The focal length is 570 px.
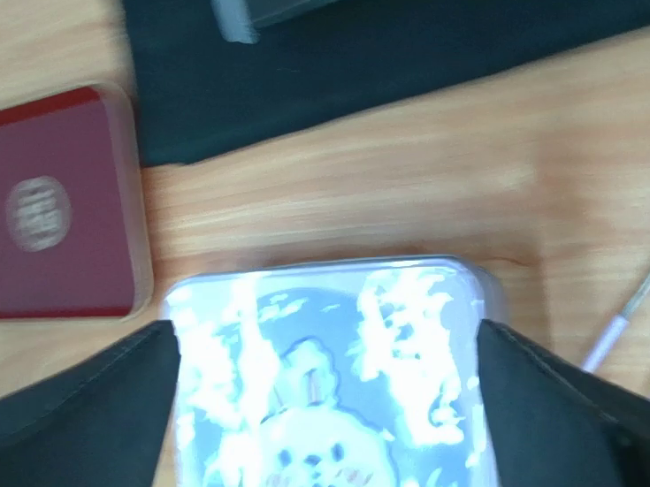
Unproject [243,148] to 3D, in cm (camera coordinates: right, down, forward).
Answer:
(-5.1, -5.9, 36.0)

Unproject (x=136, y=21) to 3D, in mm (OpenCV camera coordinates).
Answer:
(-123, -144, 377)

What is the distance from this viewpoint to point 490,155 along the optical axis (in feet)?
0.971

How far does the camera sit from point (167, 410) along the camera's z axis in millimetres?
141

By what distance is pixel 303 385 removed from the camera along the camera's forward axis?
28.6 centimetres

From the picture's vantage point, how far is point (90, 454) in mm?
96

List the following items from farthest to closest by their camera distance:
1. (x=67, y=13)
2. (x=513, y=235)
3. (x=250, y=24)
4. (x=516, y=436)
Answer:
1. (x=67, y=13)
2. (x=250, y=24)
3. (x=513, y=235)
4. (x=516, y=436)

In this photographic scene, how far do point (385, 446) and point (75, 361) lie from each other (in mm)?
287

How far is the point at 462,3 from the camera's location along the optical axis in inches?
11.17

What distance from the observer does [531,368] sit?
0.107m

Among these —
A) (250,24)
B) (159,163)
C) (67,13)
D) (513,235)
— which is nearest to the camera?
(513,235)

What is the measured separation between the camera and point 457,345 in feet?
0.836

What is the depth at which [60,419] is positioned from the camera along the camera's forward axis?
0.282 ft

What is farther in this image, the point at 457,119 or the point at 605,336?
the point at 457,119

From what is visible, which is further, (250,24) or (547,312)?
(250,24)

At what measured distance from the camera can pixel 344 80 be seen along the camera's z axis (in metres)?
0.314

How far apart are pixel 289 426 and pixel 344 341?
0.183 feet

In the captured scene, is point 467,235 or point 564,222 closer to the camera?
point 564,222

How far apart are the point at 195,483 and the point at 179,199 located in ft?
0.595

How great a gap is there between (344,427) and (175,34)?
0.855 ft

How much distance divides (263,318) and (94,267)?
0.625ft

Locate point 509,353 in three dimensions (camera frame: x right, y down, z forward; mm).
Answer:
(39, 23, 120)

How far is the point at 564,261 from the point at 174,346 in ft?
0.693
